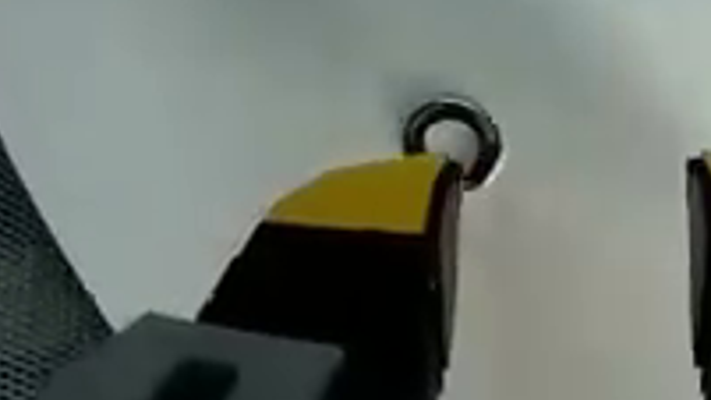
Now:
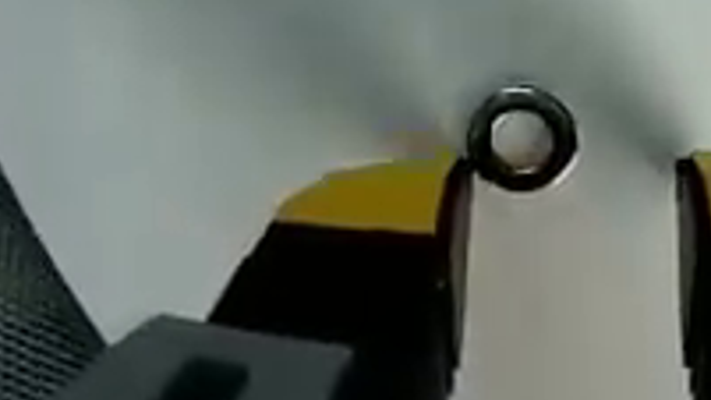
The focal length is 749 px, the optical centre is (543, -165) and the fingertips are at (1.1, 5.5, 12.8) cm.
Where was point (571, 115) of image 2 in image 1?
[493, 122]
